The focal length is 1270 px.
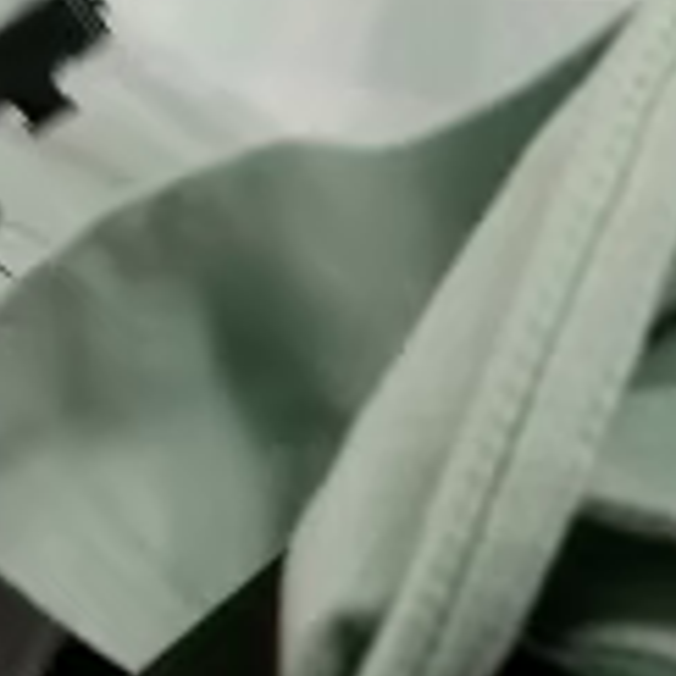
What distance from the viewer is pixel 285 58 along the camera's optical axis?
0.460 m

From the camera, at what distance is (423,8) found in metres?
0.439

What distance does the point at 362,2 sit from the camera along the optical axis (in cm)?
44.9

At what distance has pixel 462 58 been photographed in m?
0.430

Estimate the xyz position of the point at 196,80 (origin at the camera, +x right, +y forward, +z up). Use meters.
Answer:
(-0.053, 0.475, 0.097)

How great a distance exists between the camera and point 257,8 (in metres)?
0.467

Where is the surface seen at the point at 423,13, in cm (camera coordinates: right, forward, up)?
(3.0, 43.8, 11.2)

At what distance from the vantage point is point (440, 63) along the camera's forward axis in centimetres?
43.3

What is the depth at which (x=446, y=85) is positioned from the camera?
17.00 inches

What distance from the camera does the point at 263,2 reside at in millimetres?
467

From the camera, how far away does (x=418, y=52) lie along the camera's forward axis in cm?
43.8

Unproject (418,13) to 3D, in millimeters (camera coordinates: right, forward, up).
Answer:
(28, 439, 112)
